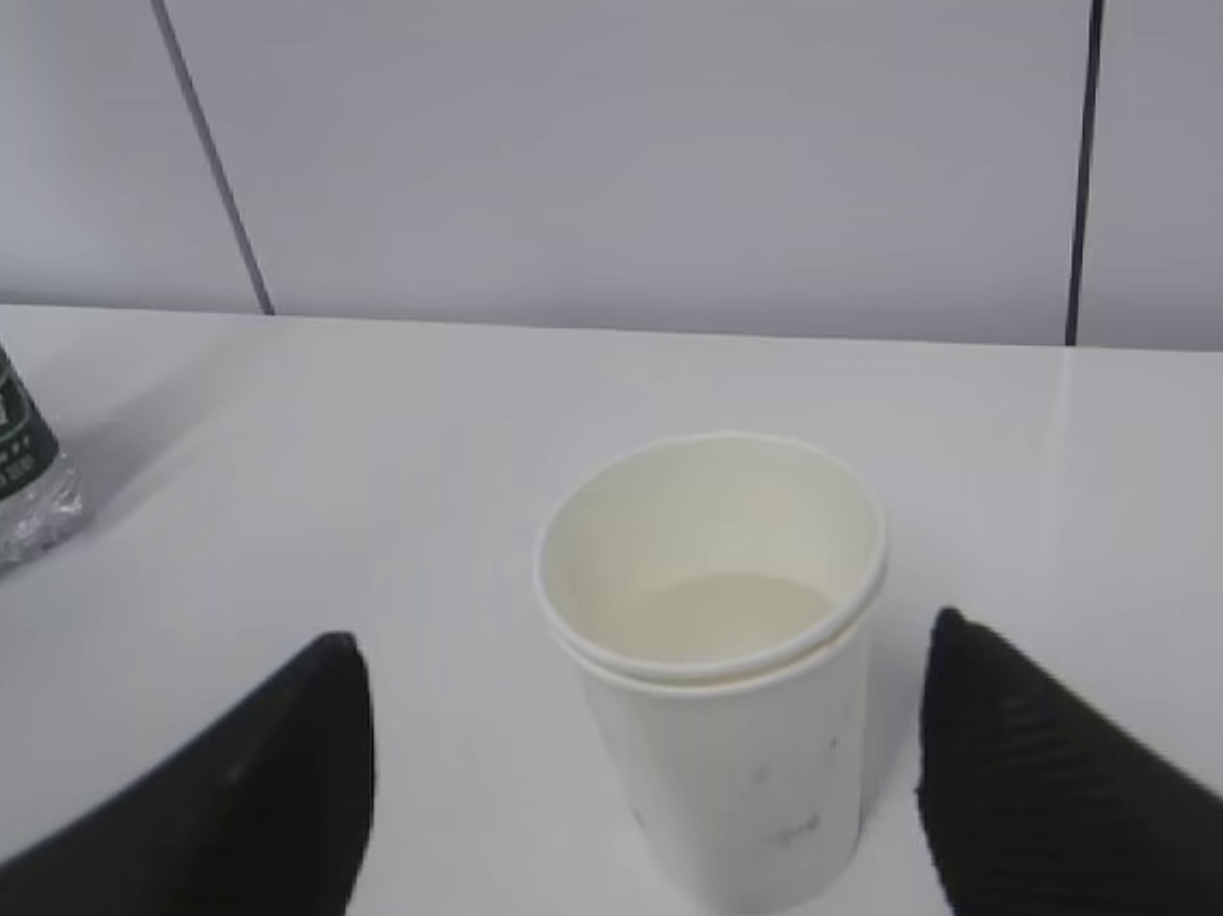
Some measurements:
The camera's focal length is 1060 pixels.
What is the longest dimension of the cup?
10.4 centimeters
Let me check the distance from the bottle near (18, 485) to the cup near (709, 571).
29.0 centimeters
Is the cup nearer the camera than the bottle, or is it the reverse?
The cup
